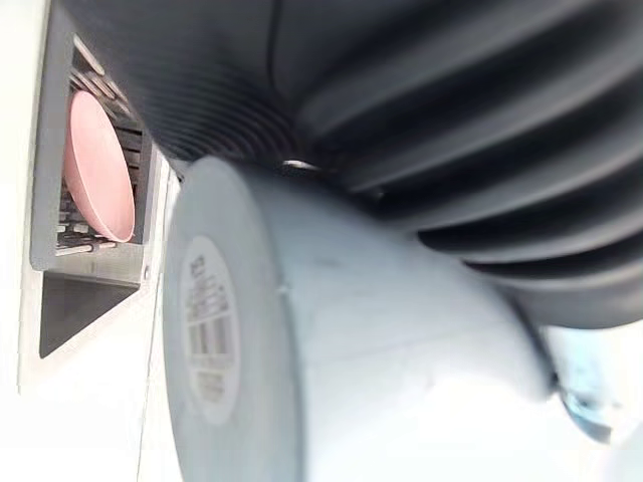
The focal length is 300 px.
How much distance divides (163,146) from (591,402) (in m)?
0.121

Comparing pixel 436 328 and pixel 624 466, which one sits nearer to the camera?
pixel 436 328

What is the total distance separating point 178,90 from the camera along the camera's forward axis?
6.6 centimetres

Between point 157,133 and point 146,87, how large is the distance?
1.5 cm

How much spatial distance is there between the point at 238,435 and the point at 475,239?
6.4cm

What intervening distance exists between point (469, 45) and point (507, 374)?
0.205 feet

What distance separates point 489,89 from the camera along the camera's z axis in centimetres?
4.8

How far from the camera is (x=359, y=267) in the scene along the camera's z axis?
0.058 m

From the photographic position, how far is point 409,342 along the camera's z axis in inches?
2.29

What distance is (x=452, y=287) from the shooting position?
2.56 inches

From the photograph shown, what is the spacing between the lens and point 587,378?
0.064 m

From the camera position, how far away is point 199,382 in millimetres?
81

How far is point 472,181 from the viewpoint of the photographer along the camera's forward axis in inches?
2.20

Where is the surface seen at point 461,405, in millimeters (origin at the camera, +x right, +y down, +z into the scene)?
(26, 31, 61)

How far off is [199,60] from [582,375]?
0.330 feet

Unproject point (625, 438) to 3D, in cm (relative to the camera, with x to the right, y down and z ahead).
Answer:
(6.6, 4.3, 6.8)

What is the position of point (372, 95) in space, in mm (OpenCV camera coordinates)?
(7, -27, 53)

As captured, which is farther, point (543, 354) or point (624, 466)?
point (624, 466)

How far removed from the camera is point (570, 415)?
0.227ft

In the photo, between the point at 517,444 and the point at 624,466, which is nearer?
the point at 517,444

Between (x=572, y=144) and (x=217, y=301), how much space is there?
0.242 ft
